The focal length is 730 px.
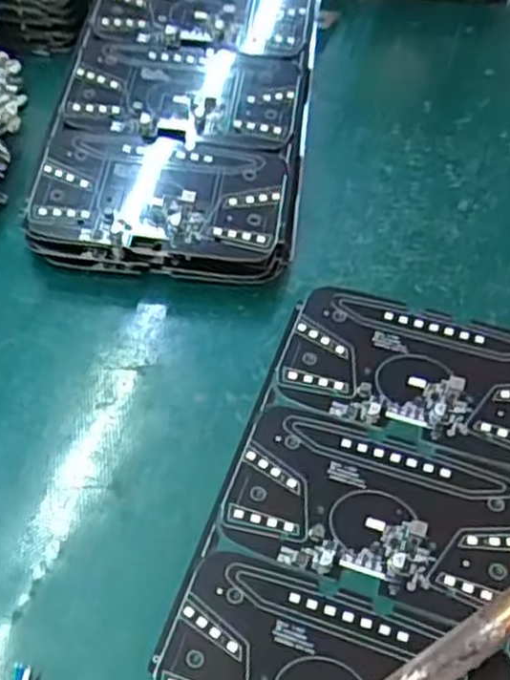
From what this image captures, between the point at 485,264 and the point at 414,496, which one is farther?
the point at 485,264

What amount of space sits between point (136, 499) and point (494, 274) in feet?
0.741

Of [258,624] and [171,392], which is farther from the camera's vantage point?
[171,392]

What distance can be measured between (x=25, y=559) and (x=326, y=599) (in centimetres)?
13.1

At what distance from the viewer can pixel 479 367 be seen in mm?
379

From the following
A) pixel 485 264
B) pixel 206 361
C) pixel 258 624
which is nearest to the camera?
pixel 258 624

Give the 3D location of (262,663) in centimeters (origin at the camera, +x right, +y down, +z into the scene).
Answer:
(0.3, 13.0, 27.9)

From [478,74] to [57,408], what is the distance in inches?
13.53

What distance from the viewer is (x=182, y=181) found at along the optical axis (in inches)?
16.10

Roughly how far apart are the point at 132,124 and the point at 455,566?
28.8cm

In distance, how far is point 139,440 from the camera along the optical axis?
341mm

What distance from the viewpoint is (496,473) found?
340mm

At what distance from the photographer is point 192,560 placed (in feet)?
0.998

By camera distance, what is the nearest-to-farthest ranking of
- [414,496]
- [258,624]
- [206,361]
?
[258,624] → [414,496] → [206,361]

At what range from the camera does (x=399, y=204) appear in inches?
17.53

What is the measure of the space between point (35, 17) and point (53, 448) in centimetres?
29.8

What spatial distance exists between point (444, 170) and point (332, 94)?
0.089m

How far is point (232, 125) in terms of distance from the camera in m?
0.440

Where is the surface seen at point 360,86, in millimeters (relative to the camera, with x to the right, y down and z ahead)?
(62, -154, 512)

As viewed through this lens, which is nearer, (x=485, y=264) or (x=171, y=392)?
(x=171, y=392)

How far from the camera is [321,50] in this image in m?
0.525

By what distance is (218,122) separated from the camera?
438mm

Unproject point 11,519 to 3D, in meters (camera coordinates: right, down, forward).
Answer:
(-0.110, 0.081, 0.311)
